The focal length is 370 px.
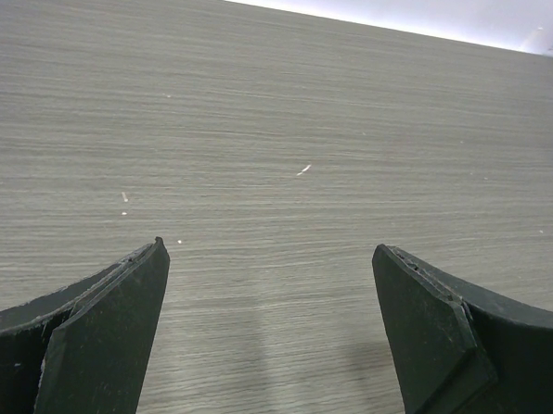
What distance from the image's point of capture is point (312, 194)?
1.268 feet

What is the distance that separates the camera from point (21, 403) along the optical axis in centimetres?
6.4

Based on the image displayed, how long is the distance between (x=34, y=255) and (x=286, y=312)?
0.677ft

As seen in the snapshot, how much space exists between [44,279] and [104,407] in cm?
22.8

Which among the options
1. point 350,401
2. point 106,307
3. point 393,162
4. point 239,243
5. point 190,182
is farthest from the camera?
point 393,162

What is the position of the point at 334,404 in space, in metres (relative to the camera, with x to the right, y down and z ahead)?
(0.045, 0.152, 0.276)

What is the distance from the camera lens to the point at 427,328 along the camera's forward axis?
10.0 centimetres

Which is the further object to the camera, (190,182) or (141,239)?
(190,182)

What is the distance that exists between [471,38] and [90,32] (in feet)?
2.200

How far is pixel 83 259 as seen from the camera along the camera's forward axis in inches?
11.53

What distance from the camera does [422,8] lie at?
644mm

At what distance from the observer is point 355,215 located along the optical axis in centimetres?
38.6

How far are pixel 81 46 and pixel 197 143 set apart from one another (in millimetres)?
194

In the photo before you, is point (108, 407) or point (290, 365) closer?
point (108, 407)

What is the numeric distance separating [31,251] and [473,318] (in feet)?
1.037

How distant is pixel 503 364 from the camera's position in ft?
0.219

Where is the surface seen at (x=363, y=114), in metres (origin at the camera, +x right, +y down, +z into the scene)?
(0.116, -0.124, 0.485)

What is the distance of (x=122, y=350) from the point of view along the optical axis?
104 mm

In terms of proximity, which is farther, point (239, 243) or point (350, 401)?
point (239, 243)

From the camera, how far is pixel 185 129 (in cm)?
39.5

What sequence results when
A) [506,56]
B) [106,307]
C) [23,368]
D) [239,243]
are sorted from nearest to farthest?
[23,368] → [106,307] → [239,243] → [506,56]

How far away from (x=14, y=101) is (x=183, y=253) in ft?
0.776

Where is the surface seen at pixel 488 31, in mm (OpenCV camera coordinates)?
(414, -342, 702)
